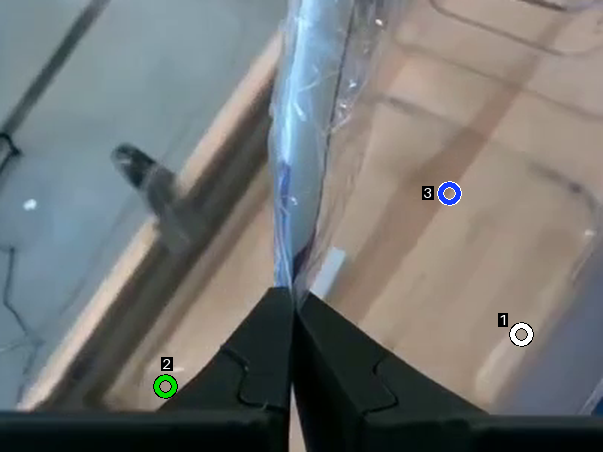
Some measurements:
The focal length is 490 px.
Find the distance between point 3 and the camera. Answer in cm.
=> Its depth is about 25 cm.
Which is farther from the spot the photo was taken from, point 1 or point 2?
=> Point 2.
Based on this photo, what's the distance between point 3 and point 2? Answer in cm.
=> Best guess: 18 cm.
